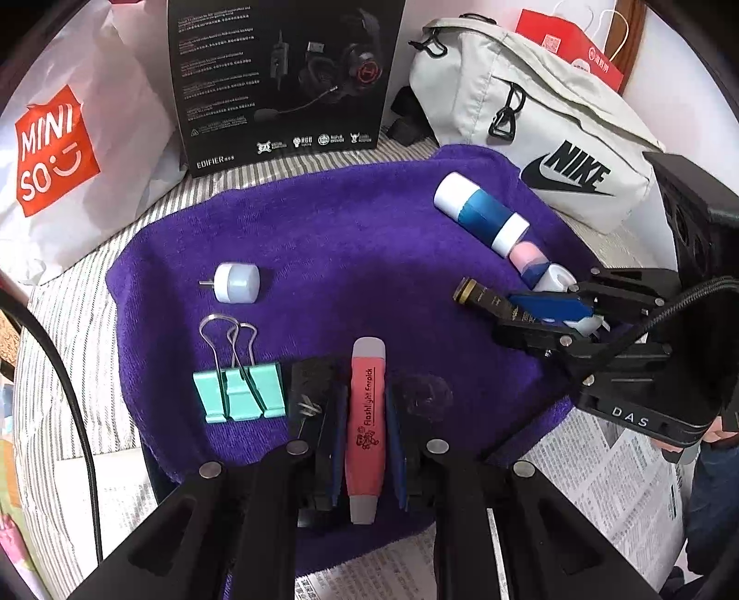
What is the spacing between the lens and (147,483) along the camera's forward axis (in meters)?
0.098

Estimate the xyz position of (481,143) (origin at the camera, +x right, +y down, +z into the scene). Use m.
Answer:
(0.120, -0.183, 0.234)

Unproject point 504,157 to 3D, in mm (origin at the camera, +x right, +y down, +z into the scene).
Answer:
(141, -166, 228)

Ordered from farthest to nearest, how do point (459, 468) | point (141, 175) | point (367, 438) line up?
1. point (141, 175)
2. point (367, 438)
3. point (459, 468)

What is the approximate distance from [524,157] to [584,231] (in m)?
0.140

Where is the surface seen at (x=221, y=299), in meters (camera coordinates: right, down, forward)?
(-0.082, -0.012, 0.146)

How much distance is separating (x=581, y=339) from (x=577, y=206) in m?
0.258

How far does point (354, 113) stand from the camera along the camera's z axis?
9.34 inches

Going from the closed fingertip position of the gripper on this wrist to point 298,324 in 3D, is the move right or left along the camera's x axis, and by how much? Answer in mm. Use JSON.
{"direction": "left", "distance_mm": 37}

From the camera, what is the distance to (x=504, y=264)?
20.1cm

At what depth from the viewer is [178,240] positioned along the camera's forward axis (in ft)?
0.494

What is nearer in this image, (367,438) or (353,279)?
(367,438)

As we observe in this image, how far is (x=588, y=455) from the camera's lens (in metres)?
0.133

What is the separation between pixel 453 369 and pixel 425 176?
0.524 ft

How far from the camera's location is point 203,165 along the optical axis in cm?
22.1

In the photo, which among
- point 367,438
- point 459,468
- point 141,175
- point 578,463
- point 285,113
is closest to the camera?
point 459,468

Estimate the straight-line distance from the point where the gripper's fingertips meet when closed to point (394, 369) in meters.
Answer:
0.025

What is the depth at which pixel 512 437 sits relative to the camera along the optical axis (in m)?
0.132

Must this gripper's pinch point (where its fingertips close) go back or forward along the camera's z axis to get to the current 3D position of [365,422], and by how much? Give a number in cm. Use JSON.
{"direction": "back", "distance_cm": 2.0}

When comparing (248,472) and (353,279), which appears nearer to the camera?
(248,472)

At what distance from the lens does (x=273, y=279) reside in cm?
16.8

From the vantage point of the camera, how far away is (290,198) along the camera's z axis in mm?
178

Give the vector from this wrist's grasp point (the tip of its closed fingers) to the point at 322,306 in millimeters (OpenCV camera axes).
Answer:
(-24, -43, 32)

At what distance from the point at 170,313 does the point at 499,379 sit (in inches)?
7.76

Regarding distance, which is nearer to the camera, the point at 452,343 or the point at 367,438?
the point at 367,438

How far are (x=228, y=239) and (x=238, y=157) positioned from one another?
5.28 inches

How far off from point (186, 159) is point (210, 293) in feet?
0.563
